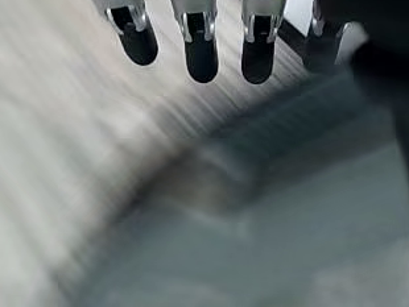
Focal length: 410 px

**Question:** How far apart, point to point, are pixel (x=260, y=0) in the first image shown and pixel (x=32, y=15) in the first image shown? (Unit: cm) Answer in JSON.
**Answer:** {"value_cm": 74.5}

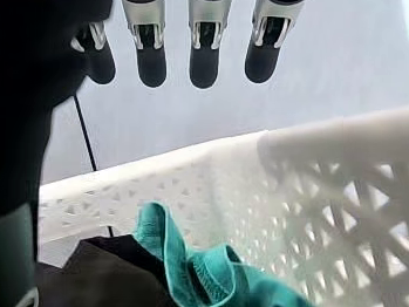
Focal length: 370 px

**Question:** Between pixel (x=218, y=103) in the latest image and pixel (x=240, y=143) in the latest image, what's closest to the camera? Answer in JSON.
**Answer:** {"value": "pixel (x=240, y=143) in the latest image"}

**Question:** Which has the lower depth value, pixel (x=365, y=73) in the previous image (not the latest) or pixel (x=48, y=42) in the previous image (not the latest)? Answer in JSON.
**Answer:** {"value": "pixel (x=365, y=73) in the previous image (not the latest)"}

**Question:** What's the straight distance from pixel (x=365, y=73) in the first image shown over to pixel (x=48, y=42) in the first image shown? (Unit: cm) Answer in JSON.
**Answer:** {"value_cm": 77.1}

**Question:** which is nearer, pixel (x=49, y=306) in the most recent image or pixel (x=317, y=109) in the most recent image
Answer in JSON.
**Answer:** {"value": "pixel (x=49, y=306) in the most recent image"}

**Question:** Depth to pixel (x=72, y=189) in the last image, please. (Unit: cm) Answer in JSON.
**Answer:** {"value_cm": 24.0}

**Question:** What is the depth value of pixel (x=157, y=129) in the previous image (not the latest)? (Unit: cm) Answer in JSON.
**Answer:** {"value_cm": 72.7}

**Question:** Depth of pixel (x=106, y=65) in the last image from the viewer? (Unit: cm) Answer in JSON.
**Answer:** {"value_cm": 15.9}

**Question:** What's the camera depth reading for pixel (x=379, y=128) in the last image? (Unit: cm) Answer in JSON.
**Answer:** {"value_cm": 11.0}

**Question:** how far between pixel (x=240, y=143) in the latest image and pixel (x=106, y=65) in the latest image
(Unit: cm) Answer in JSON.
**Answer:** {"value_cm": 8.7}

